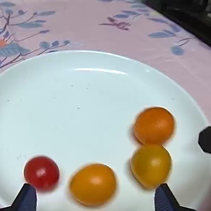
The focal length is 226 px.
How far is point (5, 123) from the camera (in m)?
0.230
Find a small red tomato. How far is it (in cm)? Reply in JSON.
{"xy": [41, 173], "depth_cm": 17.3}
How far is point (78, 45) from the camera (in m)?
0.373
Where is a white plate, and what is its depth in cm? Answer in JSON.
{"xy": [61, 96], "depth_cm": 27.4}
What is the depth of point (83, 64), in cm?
30.5
